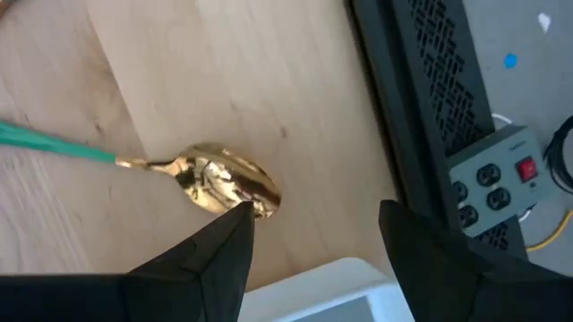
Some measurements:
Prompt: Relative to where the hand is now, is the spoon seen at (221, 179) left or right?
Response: left

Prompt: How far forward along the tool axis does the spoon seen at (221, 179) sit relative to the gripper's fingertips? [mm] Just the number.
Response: 19

